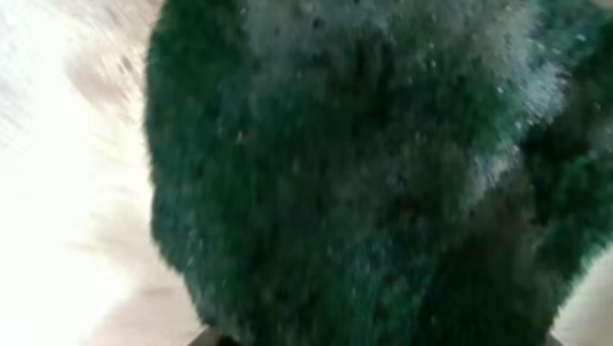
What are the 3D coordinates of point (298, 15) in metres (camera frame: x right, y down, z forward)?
(-0.001, -0.023, 0.084)

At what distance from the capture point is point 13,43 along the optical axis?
0.326 ft

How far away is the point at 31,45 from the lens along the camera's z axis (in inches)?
3.91

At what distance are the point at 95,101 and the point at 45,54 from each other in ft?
0.035

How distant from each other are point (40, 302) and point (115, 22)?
56mm

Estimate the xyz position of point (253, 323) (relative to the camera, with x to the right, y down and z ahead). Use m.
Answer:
(-0.007, 0.022, 0.087)

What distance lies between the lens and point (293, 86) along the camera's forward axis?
0.085m

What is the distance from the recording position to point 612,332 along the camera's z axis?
0.114 m

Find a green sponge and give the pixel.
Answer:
[395, 194]

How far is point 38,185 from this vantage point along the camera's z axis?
10.8cm

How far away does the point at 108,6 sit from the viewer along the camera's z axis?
0.096 meters

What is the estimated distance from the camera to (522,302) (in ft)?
0.263

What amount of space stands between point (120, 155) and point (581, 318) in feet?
0.306

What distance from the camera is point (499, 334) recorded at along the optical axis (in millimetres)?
81
